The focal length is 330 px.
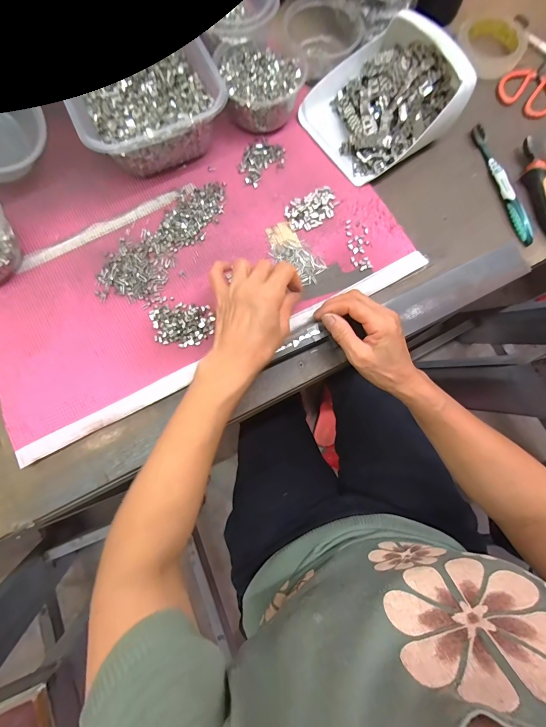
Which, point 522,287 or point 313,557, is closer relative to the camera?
point 313,557

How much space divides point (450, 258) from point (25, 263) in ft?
1.756

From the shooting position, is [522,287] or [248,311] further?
[522,287]

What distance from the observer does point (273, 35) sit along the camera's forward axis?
0.437m

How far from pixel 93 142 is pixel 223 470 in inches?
34.30

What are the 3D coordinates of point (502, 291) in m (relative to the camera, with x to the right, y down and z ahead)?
(0.833, -0.263, 1.191)

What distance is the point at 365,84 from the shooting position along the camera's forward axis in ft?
1.426

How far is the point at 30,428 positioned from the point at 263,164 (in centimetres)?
43.1

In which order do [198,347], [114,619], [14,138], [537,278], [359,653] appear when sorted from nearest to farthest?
1. [359,653]
2. [114,619]
3. [198,347]
4. [14,138]
5. [537,278]

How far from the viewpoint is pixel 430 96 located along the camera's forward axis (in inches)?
16.51

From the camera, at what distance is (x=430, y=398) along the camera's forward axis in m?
0.352

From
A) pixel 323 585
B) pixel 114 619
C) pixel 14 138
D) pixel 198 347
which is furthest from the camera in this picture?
pixel 14 138

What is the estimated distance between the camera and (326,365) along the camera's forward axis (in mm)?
398

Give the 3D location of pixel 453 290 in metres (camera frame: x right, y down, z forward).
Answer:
(0.228, -0.092, 0.414)

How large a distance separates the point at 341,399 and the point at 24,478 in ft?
1.480

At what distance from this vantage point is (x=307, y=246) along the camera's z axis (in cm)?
41.6

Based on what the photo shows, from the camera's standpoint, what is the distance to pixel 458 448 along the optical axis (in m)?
0.359

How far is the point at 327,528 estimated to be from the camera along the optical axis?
43.2 cm

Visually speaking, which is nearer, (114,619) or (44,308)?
(114,619)

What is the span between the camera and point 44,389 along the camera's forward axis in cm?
37.2

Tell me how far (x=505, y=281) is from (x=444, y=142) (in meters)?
0.221

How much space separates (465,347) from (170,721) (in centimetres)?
121.3

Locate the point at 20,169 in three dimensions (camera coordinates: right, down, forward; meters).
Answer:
(-0.314, -0.242, 0.409)
